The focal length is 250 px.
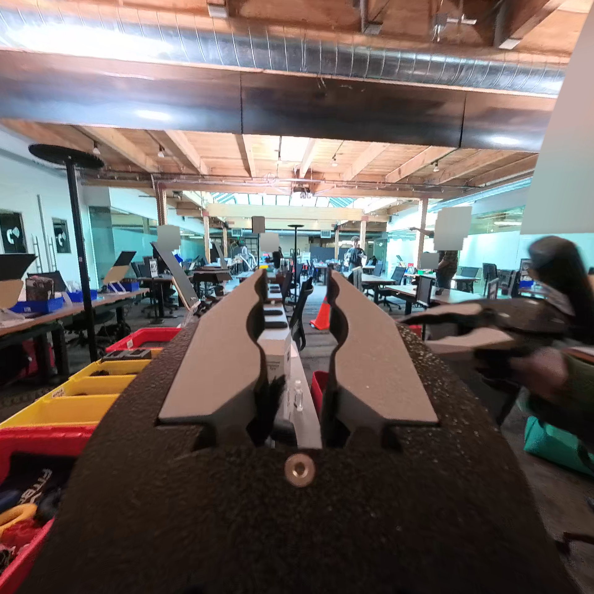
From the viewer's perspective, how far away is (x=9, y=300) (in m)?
1.782

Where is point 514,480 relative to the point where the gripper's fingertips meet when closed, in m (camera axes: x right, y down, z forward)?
(0.045, 0.053, -0.100)

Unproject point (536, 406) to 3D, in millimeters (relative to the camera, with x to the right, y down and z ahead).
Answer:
(270, 124, 282)

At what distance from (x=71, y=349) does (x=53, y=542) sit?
424.7cm

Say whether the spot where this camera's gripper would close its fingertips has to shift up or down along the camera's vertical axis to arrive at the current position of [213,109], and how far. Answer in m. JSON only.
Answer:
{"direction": "up", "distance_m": 1.739}

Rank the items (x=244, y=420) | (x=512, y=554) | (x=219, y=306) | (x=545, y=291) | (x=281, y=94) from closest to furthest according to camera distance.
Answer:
(x=512, y=554) → (x=244, y=420) → (x=219, y=306) → (x=545, y=291) → (x=281, y=94)

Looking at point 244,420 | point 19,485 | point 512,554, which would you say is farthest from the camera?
point 19,485

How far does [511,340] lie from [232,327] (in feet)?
0.975

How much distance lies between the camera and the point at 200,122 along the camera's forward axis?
2.371 metres

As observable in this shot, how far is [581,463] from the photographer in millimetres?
1413

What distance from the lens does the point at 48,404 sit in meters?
0.605

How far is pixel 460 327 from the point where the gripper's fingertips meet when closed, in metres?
0.279

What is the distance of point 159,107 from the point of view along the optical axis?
2273 millimetres

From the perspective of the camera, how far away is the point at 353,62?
6.200 feet

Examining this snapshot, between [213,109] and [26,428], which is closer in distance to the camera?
[26,428]

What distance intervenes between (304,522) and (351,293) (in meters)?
0.083

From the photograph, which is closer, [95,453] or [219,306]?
[95,453]

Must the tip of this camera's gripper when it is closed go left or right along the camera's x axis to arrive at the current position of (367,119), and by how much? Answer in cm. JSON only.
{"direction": "right", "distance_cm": 69.3}

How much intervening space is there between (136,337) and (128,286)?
8.581ft

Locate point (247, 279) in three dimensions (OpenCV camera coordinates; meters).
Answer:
(-0.024, -0.008, 0.121)

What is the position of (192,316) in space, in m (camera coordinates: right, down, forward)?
(-0.749, 0.136, 1.788)

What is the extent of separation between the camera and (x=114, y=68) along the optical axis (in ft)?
7.177

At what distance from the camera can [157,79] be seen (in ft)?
7.323

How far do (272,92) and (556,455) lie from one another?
11.371 ft

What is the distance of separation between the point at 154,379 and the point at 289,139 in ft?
18.958

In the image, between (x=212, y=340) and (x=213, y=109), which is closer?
(x=212, y=340)

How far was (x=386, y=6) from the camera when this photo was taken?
1899mm
